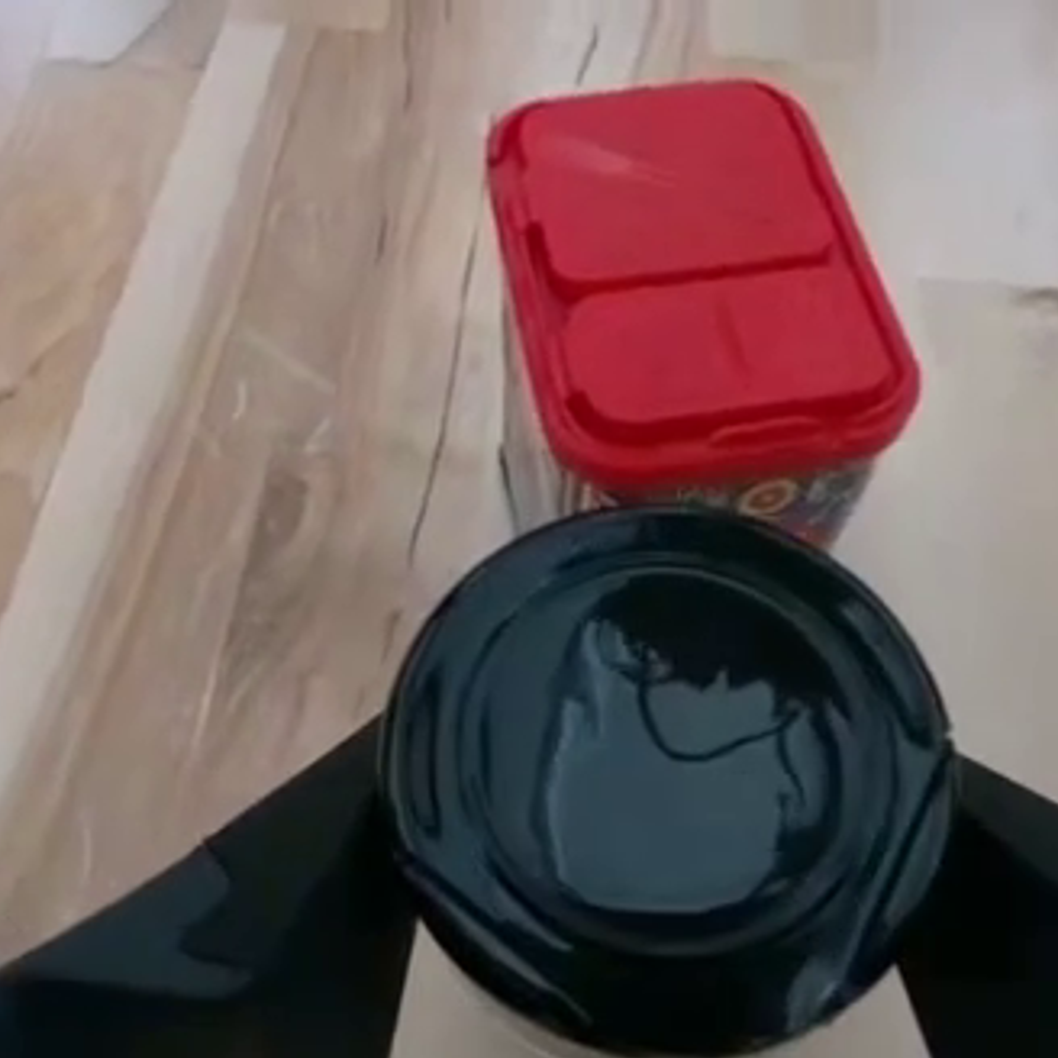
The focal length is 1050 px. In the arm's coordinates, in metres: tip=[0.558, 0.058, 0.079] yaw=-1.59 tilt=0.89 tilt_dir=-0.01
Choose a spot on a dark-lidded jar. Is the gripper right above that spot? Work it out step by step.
Dark-lidded jar: pixel (669, 795)
Going straight down, the gripper lands at: (652, 766)
Error right in the picture: about -0.001 m
Error up in the picture: about -0.012 m
Picture right, in the arm's axes = (cos(yaw), sin(yaw)) = (cos(-1.59), sin(-1.59)) = (-0.019, -1.000)
Picture up, in the arm's axes = (-sin(yaw), cos(yaw)) = (1.000, -0.019)
Move = error right * picture right + error up * picture up = -0.001 * (-0.019, -1.000) + (-0.012) * (1.000, -0.019) = (-0.012, 0.001) m
Goal = tip + move = (0.558, 0.058) + (-0.012, 0.001) = (0.546, 0.059) m
Length of the move = sqrt((-0.012)^2 + 0.001^2) = 0.012 m
Lined up (within 0.02 m)? 0.012 < 0.02, so yes
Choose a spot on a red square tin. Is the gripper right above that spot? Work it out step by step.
Red square tin: pixel (701, 298)
Going straight down, the gripper lands at: (652, 766)
Error right in the picture: about 0.009 m
Error up in the picture: about 0.059 m
Picture right, in the arm's axes = (cos(yaw), sin(yaw)) = (cos(-1.59), sin(-1.59)) = (-0.019, -1.000)
Picture up, in the arm's axes = (-sin(yaw), cos(yaw)) = (1.000, -0.019)
Move = error right * picture right + error up * picture up = 0.009 * (-0.019, -1.000) + 0.059 * (1.000, -0.019) = (0.059, -0.010) m
Goal = tip + move = (0.558, 0.058) + (0.059, -0.010) = (0.617, 0.048) m
Length of the move = sqrt(0.059^2 + (-0.010)^2) = 0.060 m
Lined up (within 0.02 m)? 0.060 >= 0.02, so no
